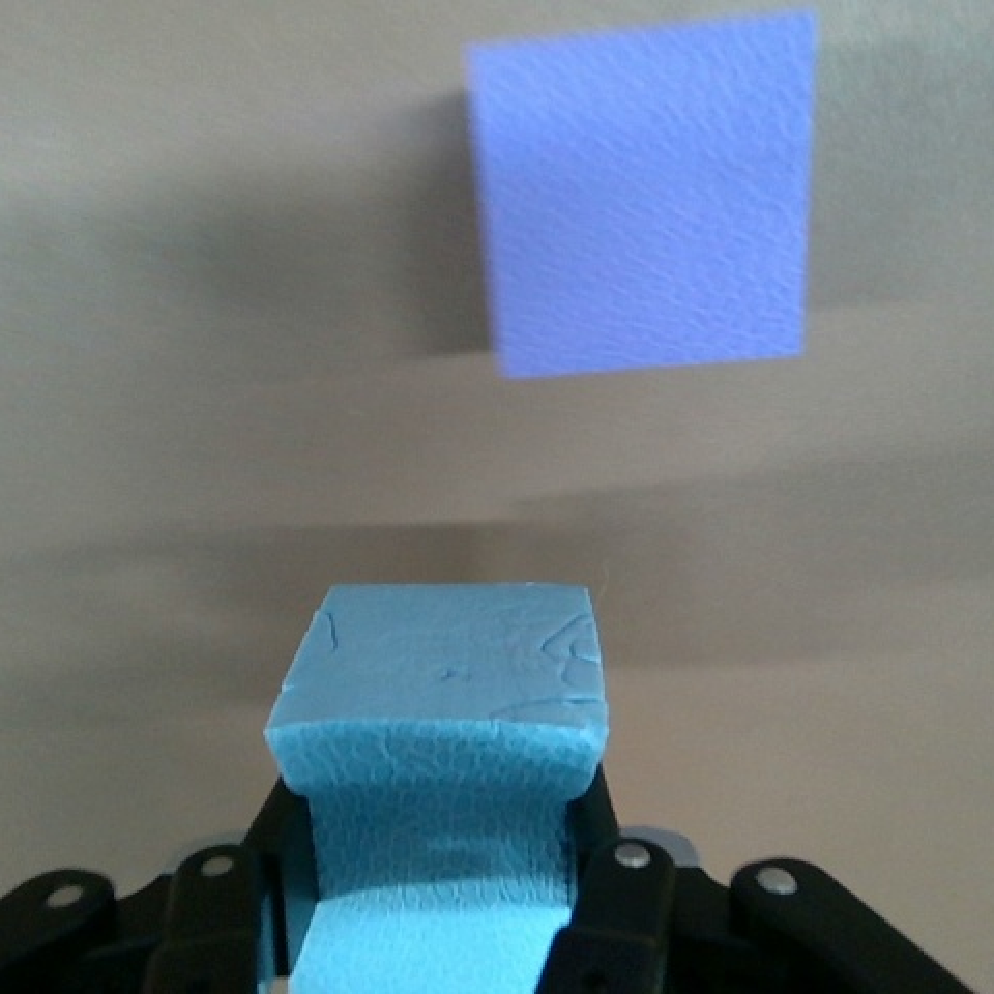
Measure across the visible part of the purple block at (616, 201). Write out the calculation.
Real span ≈ 6.1 cm
Edges: (481, 215), (810, 182)
Apparent span = √((810 - 481)² + (215 - 182)²) = 331 px
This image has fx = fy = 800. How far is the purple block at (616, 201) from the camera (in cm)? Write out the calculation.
Depth = focal length · real span / apparent span = 800 · 6.1 / 331 = 14.7 cm
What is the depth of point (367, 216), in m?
0.210
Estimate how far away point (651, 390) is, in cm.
22.6
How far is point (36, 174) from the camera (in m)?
0.211
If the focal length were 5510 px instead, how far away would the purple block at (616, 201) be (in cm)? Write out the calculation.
Depth = focal length · real span / apparent span = 5510 · 6.1 / 331 = 101.5 cm
